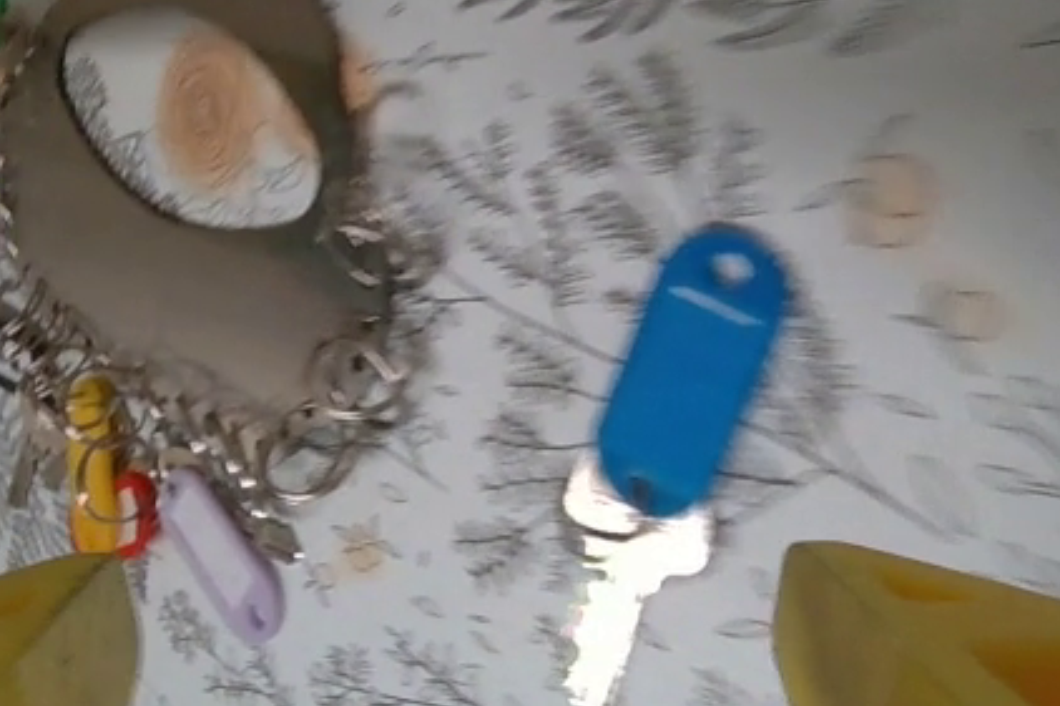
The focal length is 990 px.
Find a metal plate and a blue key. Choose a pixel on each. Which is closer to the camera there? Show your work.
Metal plate: pixel (239, 305), depth ~ 23.6 cm
Blue key: pixel (692, 375), depth ~ 15.7 cm
Comparison: 15.7 < 23.6
Closer: blue key
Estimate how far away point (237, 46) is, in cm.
23.5
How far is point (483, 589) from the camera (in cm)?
19.0
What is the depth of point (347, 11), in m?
0.211
